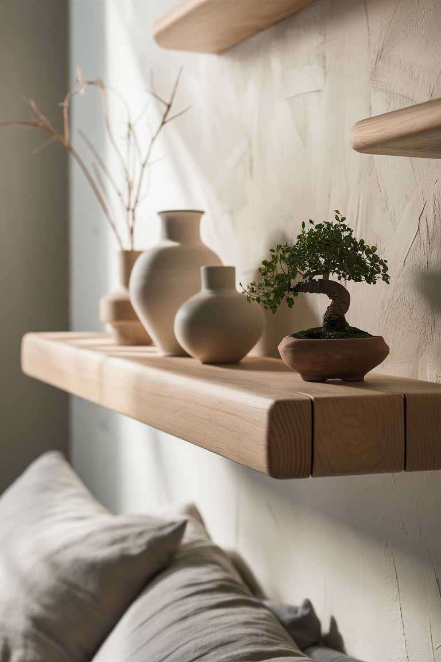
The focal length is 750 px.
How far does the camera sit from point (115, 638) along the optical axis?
127cm

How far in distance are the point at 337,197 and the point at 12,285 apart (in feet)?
5.50

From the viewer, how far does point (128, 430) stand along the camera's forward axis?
6.75 ft

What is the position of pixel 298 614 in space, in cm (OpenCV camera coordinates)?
(12, 45, 120)

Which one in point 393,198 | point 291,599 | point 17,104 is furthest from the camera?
point 17,104

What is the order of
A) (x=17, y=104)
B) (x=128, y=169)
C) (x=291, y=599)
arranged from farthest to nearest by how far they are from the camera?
1. (x=17, y=104)
2. (x=128, y=169)
3. (x=291, y=599)

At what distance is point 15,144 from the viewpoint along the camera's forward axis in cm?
252

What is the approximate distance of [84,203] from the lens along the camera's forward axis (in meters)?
2.46

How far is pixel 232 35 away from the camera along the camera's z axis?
4.43 feet

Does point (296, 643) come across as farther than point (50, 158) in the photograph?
No

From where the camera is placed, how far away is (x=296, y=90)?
122 cm

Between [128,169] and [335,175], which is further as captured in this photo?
[128,169]

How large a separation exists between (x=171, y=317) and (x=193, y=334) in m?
0.19

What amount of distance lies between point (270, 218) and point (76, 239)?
135cm

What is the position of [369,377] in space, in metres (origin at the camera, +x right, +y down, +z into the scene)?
(0.19, 0.06, 0.97)

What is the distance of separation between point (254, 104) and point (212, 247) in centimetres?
30

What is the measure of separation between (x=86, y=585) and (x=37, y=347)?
0.58 metres

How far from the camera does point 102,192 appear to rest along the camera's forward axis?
2234 mm

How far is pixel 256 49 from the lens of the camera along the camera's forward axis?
134 centimetres

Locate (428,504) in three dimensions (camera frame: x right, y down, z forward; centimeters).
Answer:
(27, 22, 96)

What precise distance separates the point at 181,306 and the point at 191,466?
1.97 feet

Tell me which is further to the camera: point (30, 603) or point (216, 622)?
point (30, 603)

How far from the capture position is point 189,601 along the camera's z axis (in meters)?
1.22
